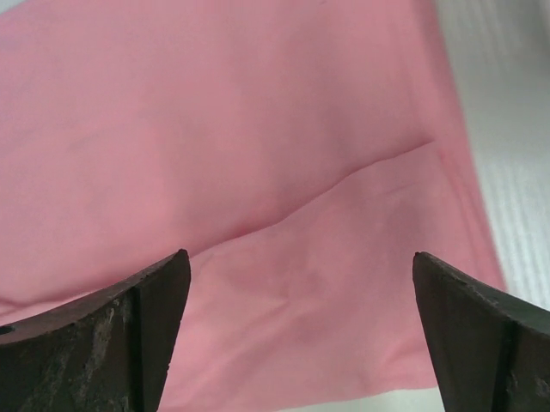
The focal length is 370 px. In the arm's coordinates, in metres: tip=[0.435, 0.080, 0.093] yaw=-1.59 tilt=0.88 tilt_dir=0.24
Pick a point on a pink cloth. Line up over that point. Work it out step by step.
Pink cloth: at (233, 129)
Where the gripper would land: (339, 239)
Gap right in the picture ≈ -0.067 m
Gap up in the picture ≈ 0.067 m
Picture right, in the arm's axes = (cos(yaw), sin(yaw)) = (cos(-1.59), sin(-1.59)) = (-0.019, -1.000)
Picture up, in the arm's axes = (-sin(yaw), cos(yaw)) = (1.000, -0.019)
Move = gap right · picture right + gap up · picture up = -0.067 · (-0.019, -1.000) + 0.067 · (1.000, -0.019) = (0.068, 0.066) m
Goal = tip + move = (0.435, 0.080) + (0.068, 0.066) = (0.503, 0.146) m
Length of the move = √(0.068² + 0.066²) = 0.095 m
Lined up to begin with (within 0.02 m)? 0.095 ≥ 0.02, so no
